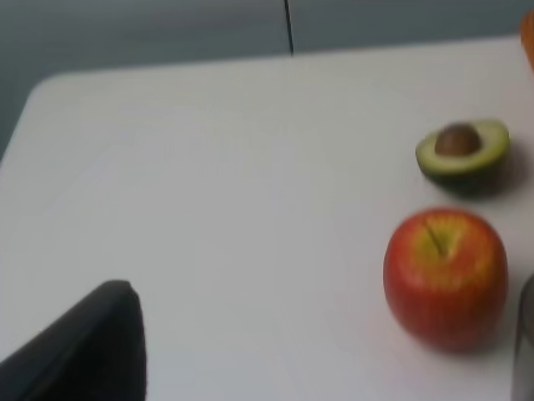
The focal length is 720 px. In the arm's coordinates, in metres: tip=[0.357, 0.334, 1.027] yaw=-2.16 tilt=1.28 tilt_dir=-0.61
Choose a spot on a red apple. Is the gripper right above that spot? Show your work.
Red apple: pixel (444, 279)
Spot straight below the gripper: below the picture
Error right in the picture: about 0.064 m
Error up in the picture: about 0.194 m
Picture right, in the arm's axes = (cos(yaw), sin(yaw)) = (cos(-2.16), sin(-2.16)) = (-0.556, -0.831)
Picture up, in the arm's axes = (-sin(yaw), cos(yaw)) = (0.831, -0.556)
Move = error right * picture right + error up * picture up = 0.064 * (-0.556, -0.831) + 0.194 * (0.831, -0.556) = (0.126, -0.161) m
Target = tip + move = (0.357, 0.334) + (0.126, -0.161) = (0.483, 0.173) m
Distance to move = sqrt(0.126^2 + (-0.161)^2) = 0.204 m
Lined up (within 0.02 m)? 0.204 >= 0.02, so no
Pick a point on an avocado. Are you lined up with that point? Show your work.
Avocado: pixel (462, 153)
Spot straight below the gripper: below the picture
Error right in the picture: about 0.094 m
Error up in the picture: about 0.324 m
Picture right, in the arm's axes = (cos(yaw), sin(yaw)) = (cos(-2.16), sin(-2.16)) = (-0.556, -0.831)
Picture up, in the arm's axes = (-sin(yaw), cos(yaw)) = (0.831, -0.556)
Move = error right * picture right + error up * picture up = 0.094 * (-0.556, -0.831) + 0.324 * (0.831, -0.556) = (0.217, -0.258) m
Target = tip + move = (0.357, 0.334) + (0.217, -0.258) = (0.574, 0.076) m
Distance to move = sqrt(0.217^2 + (-0.258)^2) = 0.337 m
Lined up (within 0.02 m)? 0.337 >= 0.02, so no
